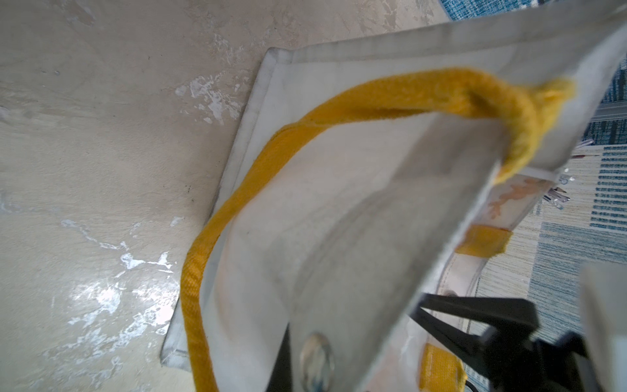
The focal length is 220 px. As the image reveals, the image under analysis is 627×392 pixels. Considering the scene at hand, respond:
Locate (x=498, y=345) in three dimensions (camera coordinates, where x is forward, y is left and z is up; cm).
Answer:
(15.3, -13.4, -10.1)

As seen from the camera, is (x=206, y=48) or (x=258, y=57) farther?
(x=258, y=57)

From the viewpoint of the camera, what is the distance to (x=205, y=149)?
0.22 meters

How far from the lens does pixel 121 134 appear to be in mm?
185

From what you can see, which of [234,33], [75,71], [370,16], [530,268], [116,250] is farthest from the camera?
[530,268]

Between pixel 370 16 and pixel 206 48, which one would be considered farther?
pixel 370 16

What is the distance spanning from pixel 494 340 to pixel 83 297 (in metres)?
0.32

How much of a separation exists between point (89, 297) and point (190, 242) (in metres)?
0.09

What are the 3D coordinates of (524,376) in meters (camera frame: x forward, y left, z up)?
(0.144, -0.144, -0.114)

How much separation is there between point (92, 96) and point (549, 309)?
110.3 centimetres

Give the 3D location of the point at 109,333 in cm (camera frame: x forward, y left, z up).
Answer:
(19.8, 17.7, -12.0)

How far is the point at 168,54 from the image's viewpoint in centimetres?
19.6

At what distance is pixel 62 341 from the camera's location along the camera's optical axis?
7.16 inches

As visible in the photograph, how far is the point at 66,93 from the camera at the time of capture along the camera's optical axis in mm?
165

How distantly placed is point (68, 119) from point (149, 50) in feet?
0.27

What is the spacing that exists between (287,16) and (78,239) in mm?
285

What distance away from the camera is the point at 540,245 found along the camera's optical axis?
25.61 inches

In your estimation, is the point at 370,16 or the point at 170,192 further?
the point at 370,16

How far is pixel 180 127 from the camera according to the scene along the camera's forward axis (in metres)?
0.21

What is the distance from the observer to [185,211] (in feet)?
0.71

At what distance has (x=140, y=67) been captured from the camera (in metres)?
0.19

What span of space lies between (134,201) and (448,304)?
0.27 meters

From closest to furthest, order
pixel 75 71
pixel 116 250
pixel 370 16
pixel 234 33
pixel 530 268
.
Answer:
1. pixel 75 71
2. pixel 116 250
3. pixel 234 33
4. pixel 370 16
5. pixel 530 268
